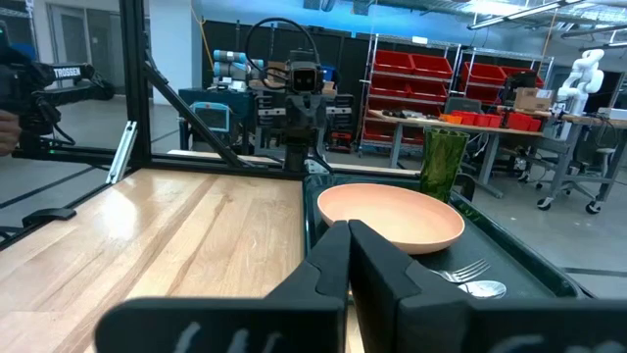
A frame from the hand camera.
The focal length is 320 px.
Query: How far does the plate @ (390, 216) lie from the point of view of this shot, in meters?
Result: 0.57 m.
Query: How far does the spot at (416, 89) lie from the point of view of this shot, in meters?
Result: 3.78 m.
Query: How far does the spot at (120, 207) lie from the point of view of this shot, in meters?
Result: 0.51 m.
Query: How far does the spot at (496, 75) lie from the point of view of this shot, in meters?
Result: 3.69 m.
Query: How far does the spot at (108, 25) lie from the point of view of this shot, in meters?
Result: 4.30 m.
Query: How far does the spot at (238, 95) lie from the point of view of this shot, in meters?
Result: 2.53 m.
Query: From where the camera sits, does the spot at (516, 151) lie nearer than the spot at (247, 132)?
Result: No.
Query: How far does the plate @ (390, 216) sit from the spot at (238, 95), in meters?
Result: 2.22 m.
